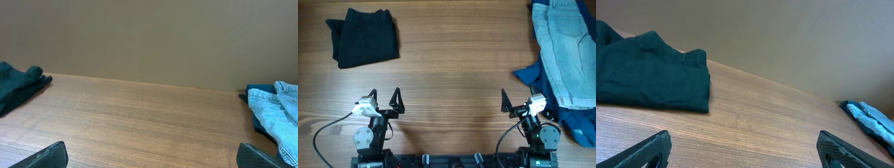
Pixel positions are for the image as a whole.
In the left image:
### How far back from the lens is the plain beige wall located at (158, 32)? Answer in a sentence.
From where the picture was taken, the plain beige wall located at (158, 32) is about 0.571 m away.

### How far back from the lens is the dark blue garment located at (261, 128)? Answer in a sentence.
From where the picture was taken, the dark blue garment located at (261, 128) is about 0.386 m away.

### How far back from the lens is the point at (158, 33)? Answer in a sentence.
From where the picture was taken, the point at (158, 33) is about 0.572 m away.

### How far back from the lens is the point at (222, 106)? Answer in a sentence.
From where the picture was taken, the point at (222, 106) is about 0.501 m away.

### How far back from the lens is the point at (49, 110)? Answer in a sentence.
From where the picture was taken, the point at (49, 110) is about 0.496 m away.

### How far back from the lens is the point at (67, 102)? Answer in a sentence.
From where the picture was taken, the point at (67, 102) is about 0.533 m away.

